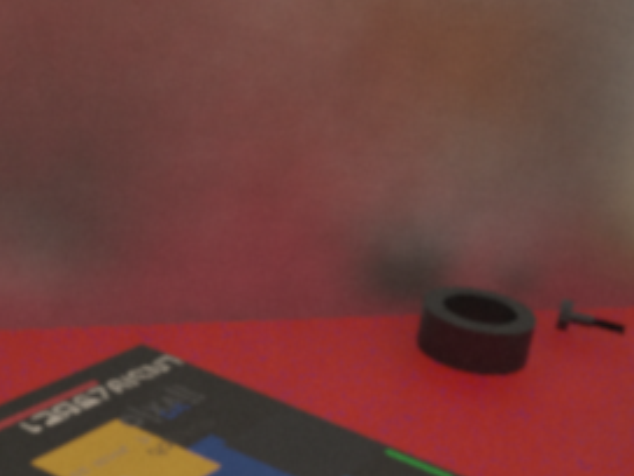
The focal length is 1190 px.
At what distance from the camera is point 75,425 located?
0.37 meters

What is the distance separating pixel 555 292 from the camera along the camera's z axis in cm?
55.1

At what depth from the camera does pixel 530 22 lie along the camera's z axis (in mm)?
492

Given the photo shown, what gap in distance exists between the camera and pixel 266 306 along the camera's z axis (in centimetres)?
49.3
